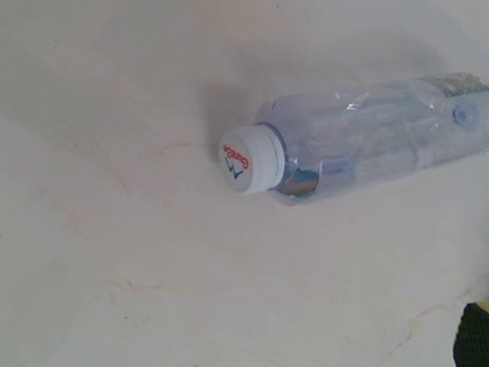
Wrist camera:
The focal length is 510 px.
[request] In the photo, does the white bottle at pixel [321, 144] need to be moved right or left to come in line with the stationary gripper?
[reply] left
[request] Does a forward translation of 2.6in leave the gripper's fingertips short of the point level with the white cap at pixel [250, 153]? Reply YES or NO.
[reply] YES.
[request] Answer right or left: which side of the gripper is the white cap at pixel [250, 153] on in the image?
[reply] right
